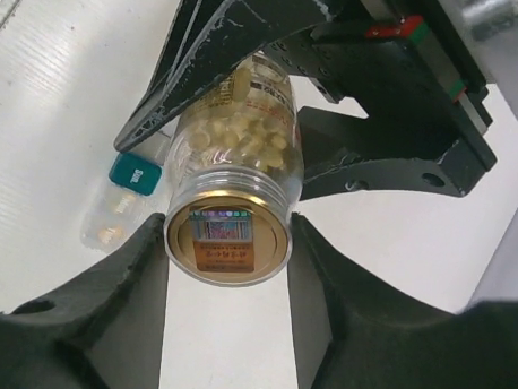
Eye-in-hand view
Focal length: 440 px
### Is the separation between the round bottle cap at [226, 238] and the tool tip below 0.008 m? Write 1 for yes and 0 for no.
0

